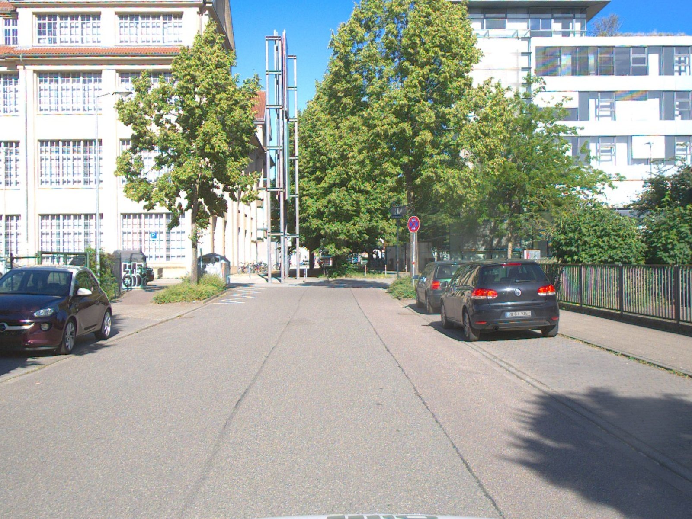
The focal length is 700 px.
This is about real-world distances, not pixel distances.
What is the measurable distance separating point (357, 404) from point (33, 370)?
568 cm

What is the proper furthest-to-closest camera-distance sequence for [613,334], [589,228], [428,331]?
1. [589,228]
2. [428,331]
3. [613,334]

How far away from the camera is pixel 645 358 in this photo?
10.0m

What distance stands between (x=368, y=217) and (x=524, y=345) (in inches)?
1476

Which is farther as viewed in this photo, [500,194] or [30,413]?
[500,194]

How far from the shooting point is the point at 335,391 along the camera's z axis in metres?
8.28

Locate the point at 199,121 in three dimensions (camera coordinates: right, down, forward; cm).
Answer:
(-577, -515, 2740)

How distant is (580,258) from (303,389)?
42.5 feet

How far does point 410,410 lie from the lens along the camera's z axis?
23.8 ft

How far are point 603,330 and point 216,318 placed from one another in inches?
421

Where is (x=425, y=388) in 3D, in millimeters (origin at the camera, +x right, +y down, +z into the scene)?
(963, 1480, 8425)

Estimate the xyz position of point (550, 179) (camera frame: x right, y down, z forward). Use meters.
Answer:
(13.18, -4.92, 44.92)

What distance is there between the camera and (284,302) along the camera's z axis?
1012 inches

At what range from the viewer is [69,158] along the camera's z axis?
52.3 metres

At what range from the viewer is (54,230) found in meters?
52.4

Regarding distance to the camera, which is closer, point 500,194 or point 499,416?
point 499,416

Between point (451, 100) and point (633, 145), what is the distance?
3209cm

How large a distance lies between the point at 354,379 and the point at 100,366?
427 centimetres

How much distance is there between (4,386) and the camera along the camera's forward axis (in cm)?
945

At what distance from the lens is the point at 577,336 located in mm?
12862

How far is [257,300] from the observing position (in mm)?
26968

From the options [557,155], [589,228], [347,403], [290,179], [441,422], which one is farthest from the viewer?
[290,179]

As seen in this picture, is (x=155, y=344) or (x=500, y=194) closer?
(x=155, y=344)
